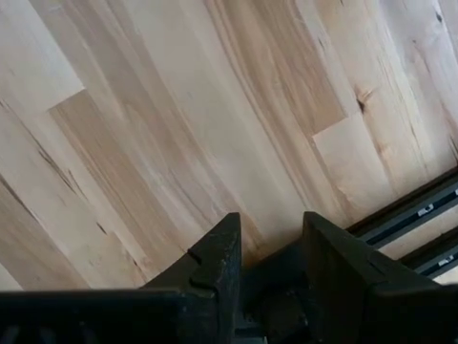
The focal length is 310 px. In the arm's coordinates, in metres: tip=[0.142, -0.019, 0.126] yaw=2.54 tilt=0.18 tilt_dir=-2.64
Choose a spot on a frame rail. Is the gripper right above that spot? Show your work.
Frame rail: at (454, 195)
Where the gripper would land: (244, 160)
Offset right in the picture ≈ 0.179 m
Offset up in the picture ≈ -0.031 m
Picture right, in the arm's axes = (cos(yaw), sin(yaw)) = (cos(2.54), sin(2.54)) = (-0.824, 0.566)
Picture up, in the arm's axes = (-sin(yaw), cos(yaw)) = (-0.566, -0.824)
Move = offset right × picture right + offset up × picture up = 0.179 × (-0.824, 0.566) + (-0.031) × (-0.566, -0.824) = (-0.130, 0.127) m
New position = tip + move = (0.142, -0.019) + (-0.130, 0.127) = (0.012, 0.108) m
Distance to move = √((-0.130)² + 0.127²) = 0.182 m
Lined up (within 0.02 m)? 0.182 ≥ 0.02, so no
